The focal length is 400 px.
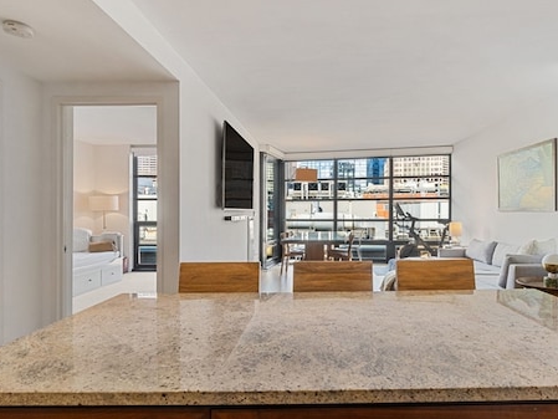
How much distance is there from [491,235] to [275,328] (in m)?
5.65

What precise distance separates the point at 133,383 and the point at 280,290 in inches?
193

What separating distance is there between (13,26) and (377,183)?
6862 millimetres

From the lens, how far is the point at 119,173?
7.75 metres

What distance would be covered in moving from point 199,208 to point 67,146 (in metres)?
1.14

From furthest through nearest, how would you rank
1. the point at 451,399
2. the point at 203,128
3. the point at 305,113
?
the point at 305,113 → the point at 203,128 → the point at 451,399

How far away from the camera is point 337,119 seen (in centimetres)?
541

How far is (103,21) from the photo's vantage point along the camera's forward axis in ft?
7.37

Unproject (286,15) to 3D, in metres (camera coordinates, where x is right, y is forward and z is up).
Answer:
(0.05, 2.51, 1.23)

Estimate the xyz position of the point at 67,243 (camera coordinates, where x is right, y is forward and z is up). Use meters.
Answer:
(-1.67, 3.36, -0.27)

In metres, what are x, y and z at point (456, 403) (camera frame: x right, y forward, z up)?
(0.38, 0.80, -0.41)

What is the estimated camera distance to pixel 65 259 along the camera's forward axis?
10.9ft

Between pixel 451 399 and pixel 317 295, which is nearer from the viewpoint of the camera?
pixel 451 399

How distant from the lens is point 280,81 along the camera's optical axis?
3826mm

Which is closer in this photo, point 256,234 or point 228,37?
point 228,37

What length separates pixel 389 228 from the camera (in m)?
8.08

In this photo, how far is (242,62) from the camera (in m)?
3.37

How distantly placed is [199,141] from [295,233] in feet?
17.1

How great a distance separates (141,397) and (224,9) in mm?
2286

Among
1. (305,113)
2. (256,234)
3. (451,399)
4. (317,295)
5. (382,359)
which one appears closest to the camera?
(451,399)

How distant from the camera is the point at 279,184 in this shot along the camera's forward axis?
8.72m

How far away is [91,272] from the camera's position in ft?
19.6

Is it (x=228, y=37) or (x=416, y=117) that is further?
(x=416, y=117)
